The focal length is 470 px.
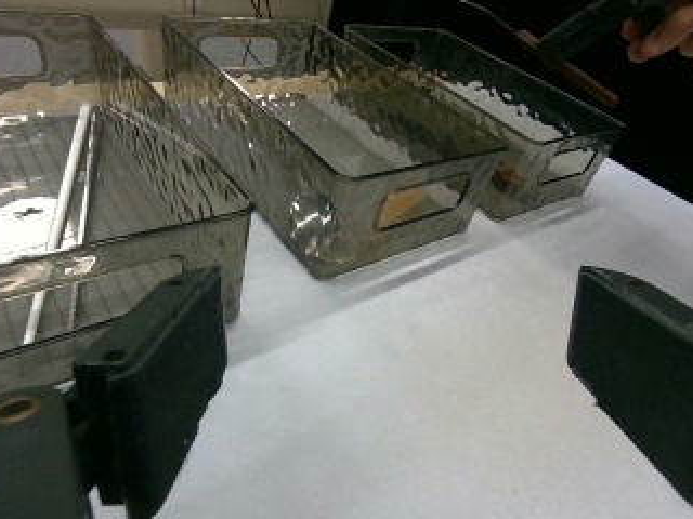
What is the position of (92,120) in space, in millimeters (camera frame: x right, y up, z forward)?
(-200, 110, 374)

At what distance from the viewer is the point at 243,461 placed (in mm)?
201

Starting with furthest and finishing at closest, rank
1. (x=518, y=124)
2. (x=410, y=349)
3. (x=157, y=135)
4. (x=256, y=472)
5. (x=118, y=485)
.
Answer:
(x=518, y=124) → (x=157, y=135) → (x=410, y=349) → (x=256, y=472) → (x=118, y=485)

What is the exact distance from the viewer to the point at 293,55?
18.81 inches

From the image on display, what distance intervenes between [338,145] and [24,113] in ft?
0.82

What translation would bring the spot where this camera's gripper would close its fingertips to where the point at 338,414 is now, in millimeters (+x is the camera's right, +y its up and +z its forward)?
(-17, -68, 115)

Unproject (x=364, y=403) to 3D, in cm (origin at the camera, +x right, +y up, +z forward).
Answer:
(0.9, -7.2, 23.5)

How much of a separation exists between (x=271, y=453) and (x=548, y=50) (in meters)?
0.35

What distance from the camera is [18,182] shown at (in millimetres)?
306

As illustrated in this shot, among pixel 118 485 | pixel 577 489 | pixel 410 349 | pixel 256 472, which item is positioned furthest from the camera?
pixel 410 349

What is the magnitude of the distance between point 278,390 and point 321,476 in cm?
4.7

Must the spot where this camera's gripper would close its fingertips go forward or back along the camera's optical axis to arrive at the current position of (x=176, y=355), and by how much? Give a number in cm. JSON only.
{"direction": "back", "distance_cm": 4.0}

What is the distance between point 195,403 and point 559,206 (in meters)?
0.44

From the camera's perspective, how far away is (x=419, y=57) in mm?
579

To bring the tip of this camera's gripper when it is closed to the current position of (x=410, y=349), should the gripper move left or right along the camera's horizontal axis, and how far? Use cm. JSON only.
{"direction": "right", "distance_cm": 2.4}

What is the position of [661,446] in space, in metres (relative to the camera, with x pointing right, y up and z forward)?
(0.051, -0.031, 0.074)

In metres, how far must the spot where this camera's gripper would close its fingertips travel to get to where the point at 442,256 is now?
0.24

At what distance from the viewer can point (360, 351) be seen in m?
0.26

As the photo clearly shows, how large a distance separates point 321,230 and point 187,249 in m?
0.09

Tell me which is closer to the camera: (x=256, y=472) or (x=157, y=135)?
(x=256, y=472)

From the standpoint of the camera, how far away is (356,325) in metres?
0.28

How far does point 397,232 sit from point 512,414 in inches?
5.16

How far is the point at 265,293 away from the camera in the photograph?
0.919ft

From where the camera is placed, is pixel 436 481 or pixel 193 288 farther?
pixel 436 481

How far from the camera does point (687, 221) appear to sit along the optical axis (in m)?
0.48

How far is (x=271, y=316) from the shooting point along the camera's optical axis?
0.875 ft
